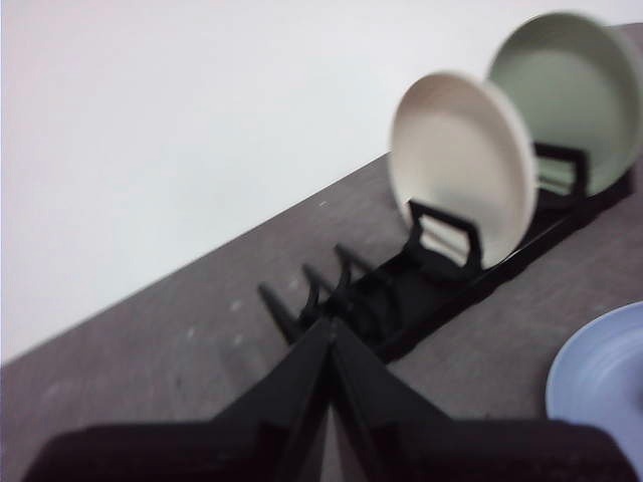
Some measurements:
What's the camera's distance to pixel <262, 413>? roughly 8.1 cm
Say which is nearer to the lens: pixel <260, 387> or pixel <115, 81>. pixel <260, 387>
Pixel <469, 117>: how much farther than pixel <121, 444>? roughly 37.7 cm
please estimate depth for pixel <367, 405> roughly 8.3 cm
